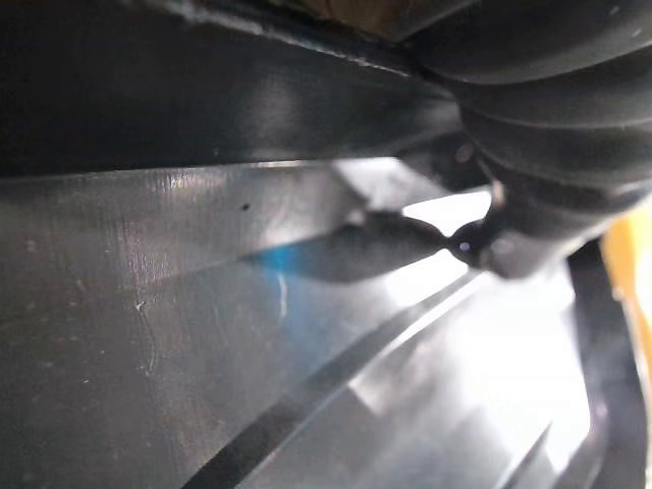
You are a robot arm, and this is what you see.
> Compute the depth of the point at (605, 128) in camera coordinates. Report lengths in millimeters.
about 61 mm
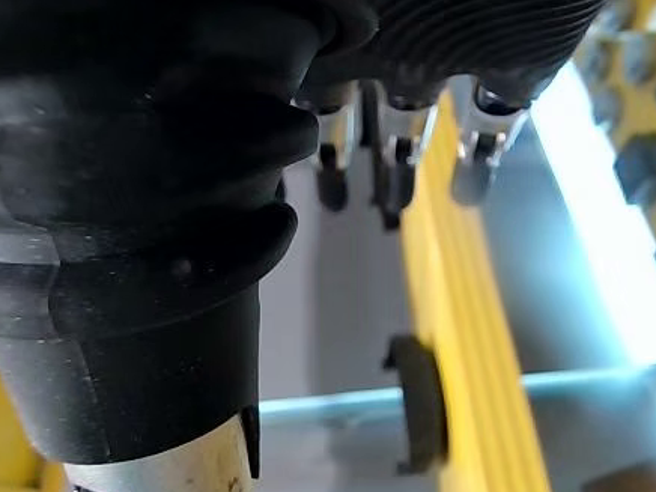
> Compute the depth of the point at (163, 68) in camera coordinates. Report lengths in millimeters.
about 54 mm
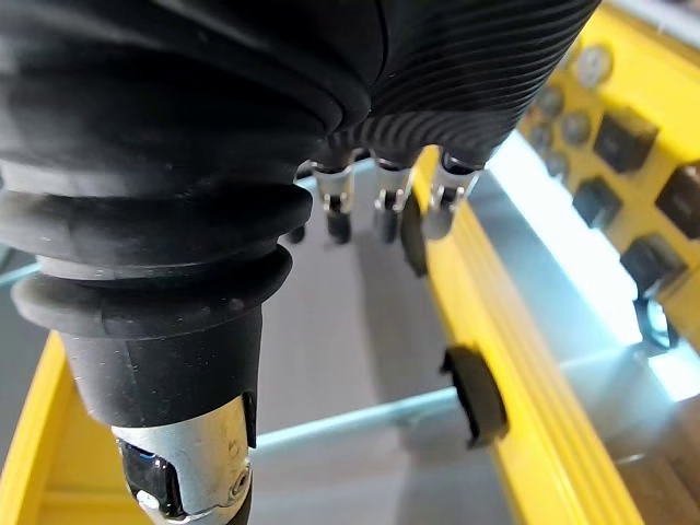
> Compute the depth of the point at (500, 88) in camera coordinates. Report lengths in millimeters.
about 81 mm
